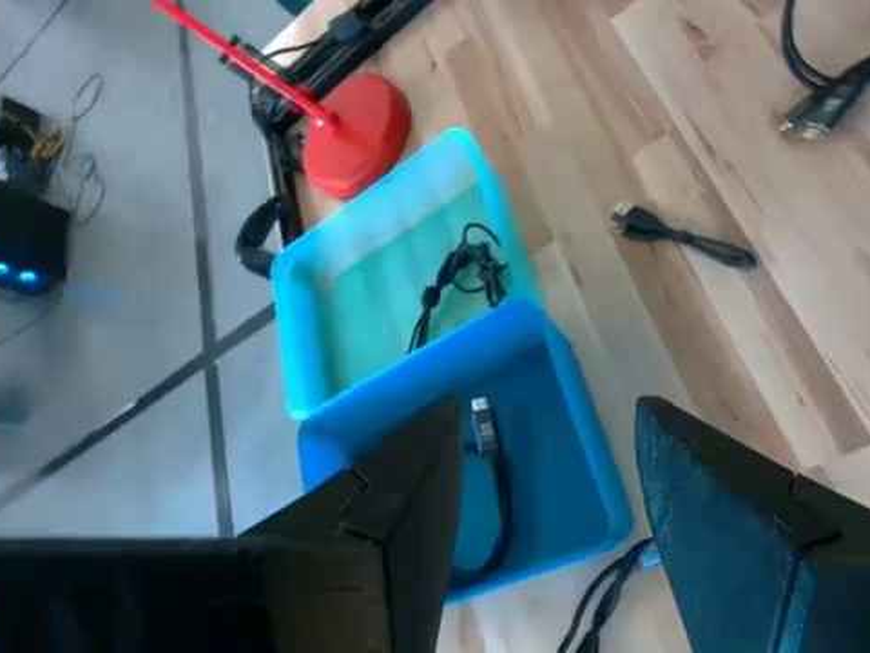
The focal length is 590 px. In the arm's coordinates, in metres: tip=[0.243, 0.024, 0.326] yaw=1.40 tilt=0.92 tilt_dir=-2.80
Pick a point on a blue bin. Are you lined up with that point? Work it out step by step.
Blue bin: at (504, 361)
Where the gripper would land if lowered straight down: (811, 545)
Offset right in the image ≈ -0.209 m
Offset up in the image ≈ 0.156 m
Image right, in the arm's axes = (cos(yaw), sin(yaw)) = (cos(1.40), sin(1.40)) = (0.170, 0.985)
Image up, in the arm's axes = (-sin(yaw), cos(yaw)) = (-0.985, 0.170)
Move = offset right × image right + offset up × image up = -0.209 × (0.170, 0.985) + 0.156 × (-0.985, 0.170) = (-0.189, -0.179) m
Goal = tip + move = (0.243, 0.024) + (-0.189, -0.179) = (0.054, -0.155) m
Length of the move = √((-0.189)² + (-0.179)²) = 0.260 m
Lined up (within 0.02 m)? 0.260 ≥ 0.02, so no
